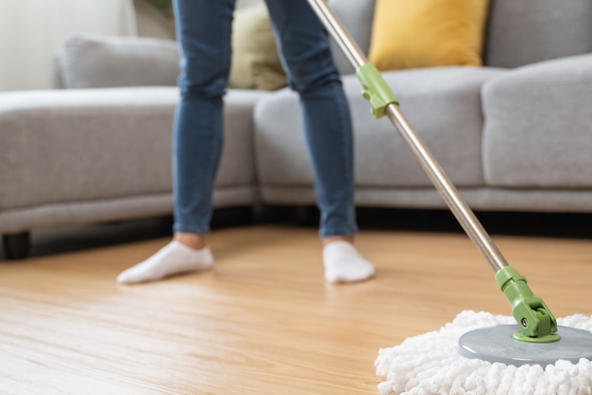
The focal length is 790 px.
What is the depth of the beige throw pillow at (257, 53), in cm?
289.6
